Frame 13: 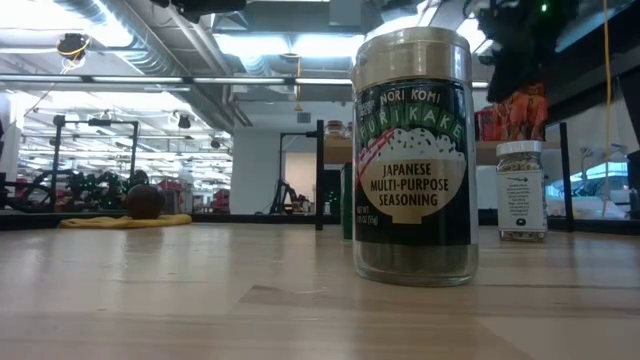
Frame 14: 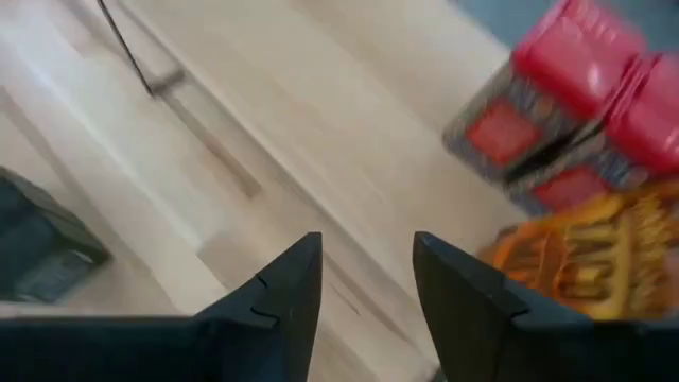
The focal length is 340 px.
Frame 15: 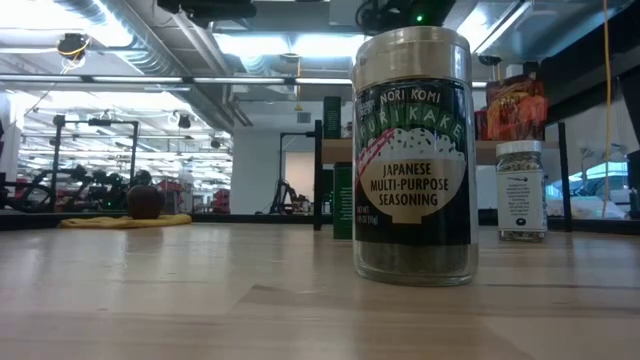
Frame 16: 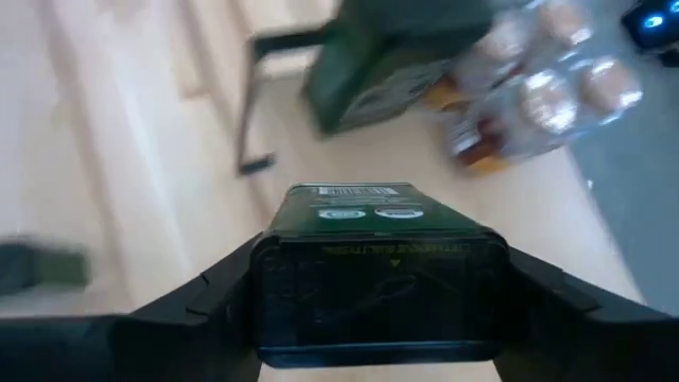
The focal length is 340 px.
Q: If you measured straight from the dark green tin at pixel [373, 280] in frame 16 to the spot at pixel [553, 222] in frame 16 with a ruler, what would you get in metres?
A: 0.194 m
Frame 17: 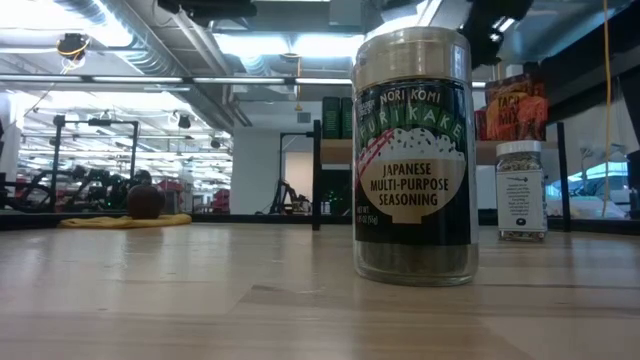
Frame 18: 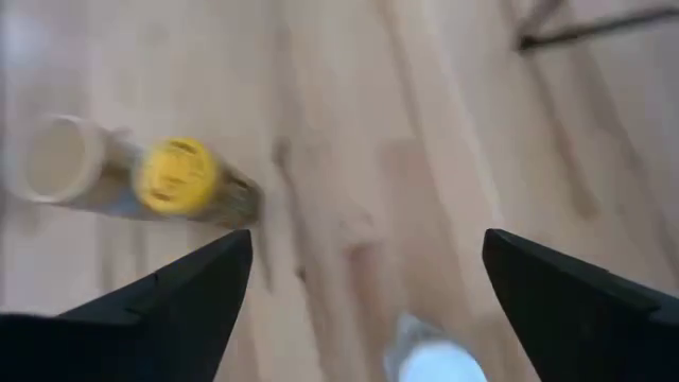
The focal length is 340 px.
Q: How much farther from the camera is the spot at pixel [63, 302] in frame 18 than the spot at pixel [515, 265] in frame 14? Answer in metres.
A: 0.155 m
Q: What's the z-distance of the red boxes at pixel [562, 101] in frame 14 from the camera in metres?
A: 0.149 m
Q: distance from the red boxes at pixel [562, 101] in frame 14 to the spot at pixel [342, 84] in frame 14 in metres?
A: 0.126 m
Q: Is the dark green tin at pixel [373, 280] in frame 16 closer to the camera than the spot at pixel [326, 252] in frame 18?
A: Yep
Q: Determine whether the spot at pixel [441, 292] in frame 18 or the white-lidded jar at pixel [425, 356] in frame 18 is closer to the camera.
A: The white-lidded jar at pixel [425, 356] in frame 18
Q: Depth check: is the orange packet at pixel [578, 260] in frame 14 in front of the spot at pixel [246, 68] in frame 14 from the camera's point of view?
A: Yep
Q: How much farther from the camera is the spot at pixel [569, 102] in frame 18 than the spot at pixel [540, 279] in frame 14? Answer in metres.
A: 0.172 m
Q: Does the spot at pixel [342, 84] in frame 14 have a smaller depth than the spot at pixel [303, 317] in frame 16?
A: Nope
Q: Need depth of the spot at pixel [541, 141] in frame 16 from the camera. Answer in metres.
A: 0.162 m
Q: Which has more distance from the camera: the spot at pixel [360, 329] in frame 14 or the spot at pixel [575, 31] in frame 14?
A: The spot at pixel [360, 329] in frame 14
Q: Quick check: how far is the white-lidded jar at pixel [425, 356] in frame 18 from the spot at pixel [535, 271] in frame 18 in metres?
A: 0.119 m
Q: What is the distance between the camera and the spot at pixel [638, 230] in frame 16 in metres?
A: 1.613 m
